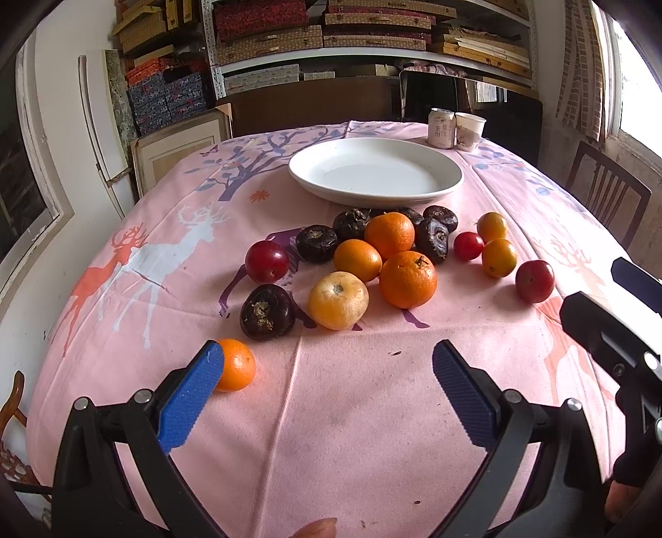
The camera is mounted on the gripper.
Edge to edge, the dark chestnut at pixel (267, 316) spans 42 mm.
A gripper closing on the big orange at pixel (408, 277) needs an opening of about 44 mm.
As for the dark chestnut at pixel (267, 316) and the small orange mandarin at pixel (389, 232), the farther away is the small orange mandarin.
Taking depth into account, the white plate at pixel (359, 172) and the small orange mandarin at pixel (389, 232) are 207 mm apart.
